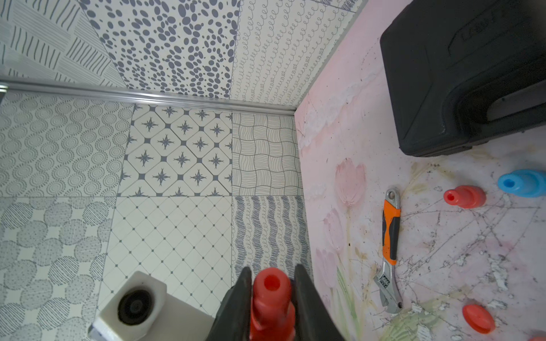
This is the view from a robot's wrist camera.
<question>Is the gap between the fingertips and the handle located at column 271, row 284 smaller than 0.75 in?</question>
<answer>yep</answer>
